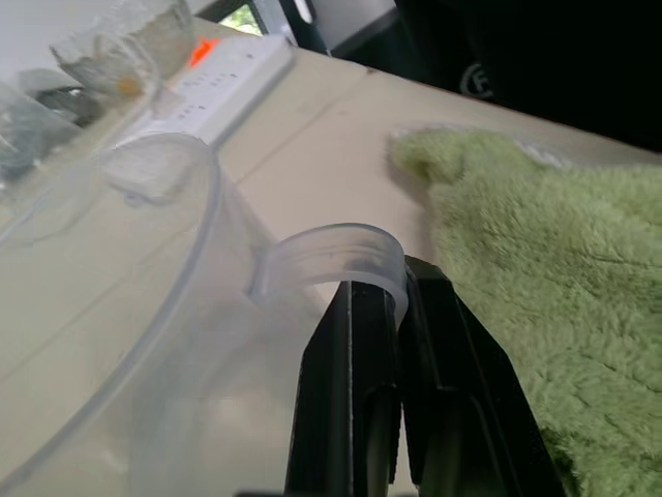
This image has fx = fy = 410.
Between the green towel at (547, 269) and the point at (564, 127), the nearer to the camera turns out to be the green towel at (547, 269).
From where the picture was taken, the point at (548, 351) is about 11.5 cm away.
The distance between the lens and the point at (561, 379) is 11.1 cm.
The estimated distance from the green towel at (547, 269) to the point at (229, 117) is 27.9 cm.
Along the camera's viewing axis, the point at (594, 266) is 12.1 cm out.
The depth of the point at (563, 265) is 12.5 cm.
